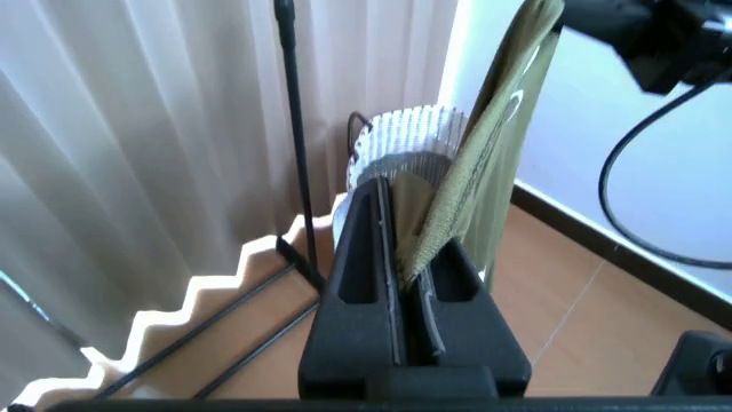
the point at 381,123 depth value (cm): 102.6
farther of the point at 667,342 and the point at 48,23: point at 667,342
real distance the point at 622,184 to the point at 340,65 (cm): 89.3
